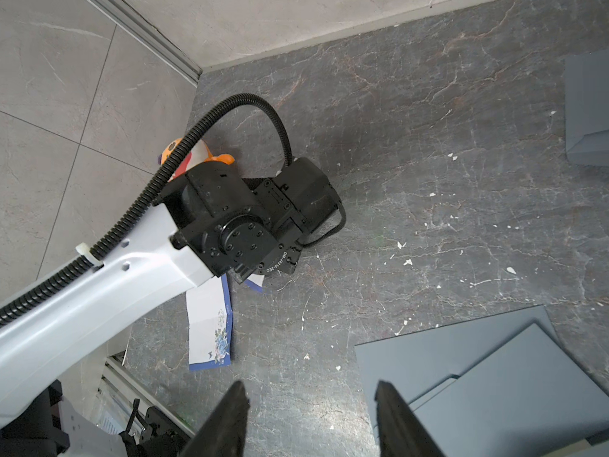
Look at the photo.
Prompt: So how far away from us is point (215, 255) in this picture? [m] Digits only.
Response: 0.212

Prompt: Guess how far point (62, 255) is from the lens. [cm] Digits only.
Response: 60.9

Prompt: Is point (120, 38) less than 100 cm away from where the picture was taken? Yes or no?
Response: yes

